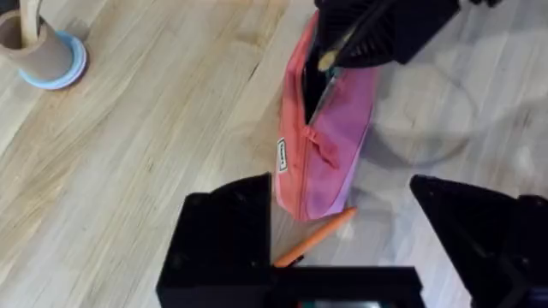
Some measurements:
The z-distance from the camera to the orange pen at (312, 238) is 351 millimetres.
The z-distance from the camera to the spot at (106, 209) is 365 millimetres.
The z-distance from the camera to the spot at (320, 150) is 299 millimetres.
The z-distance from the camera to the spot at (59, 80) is 387 millimetres.
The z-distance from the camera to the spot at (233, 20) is 421 millimetres.
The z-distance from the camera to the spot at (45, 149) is 381 millimetres.
